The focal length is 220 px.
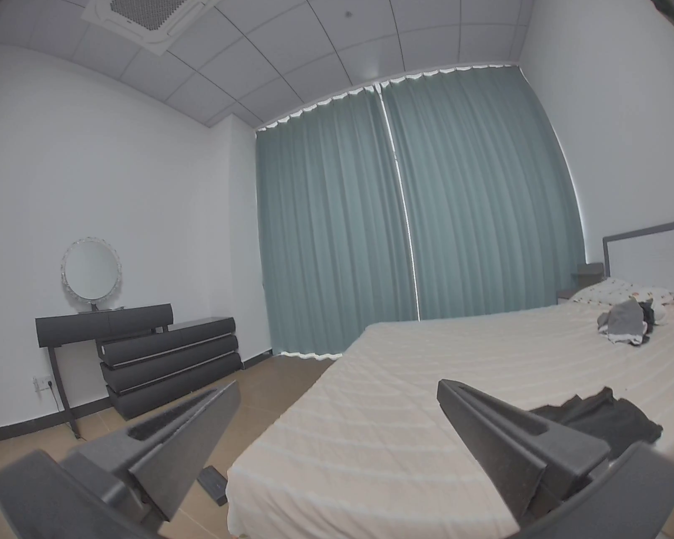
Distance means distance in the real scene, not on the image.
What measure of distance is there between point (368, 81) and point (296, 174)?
1.341m

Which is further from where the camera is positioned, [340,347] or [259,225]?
[259,225]

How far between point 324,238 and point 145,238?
168.6 centimetres

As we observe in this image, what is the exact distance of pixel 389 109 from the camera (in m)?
1.922

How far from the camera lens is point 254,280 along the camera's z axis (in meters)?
2.282

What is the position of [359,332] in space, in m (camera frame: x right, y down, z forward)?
(0.213, 0.604, 2.035)

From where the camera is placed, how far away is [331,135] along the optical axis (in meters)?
2.161

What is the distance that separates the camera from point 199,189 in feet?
6.959

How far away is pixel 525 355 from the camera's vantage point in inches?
24.01

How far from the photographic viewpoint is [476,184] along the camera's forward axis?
5.438ft

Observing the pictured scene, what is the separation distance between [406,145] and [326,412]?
219.1cm

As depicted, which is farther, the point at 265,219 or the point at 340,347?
the point at 265,219

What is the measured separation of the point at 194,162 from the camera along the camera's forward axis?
206.0cm

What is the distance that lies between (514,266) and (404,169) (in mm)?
1317

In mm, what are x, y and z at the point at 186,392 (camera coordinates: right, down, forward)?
(-1172, 945, 1326)

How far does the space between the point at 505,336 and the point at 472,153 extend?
166.6cm

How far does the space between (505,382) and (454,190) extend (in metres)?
1.710

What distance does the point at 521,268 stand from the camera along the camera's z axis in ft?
4.992

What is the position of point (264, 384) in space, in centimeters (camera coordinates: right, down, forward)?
(-60.5, 95.7, 161.5)

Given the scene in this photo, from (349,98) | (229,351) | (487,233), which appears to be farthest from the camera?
(349,98)

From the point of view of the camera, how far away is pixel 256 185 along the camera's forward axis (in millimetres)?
2476

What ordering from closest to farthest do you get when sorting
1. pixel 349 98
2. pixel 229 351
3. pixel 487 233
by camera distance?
pixel 487 233, pixel 229 351, pixel 349 98

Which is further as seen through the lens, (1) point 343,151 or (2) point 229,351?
(1) point 343,151
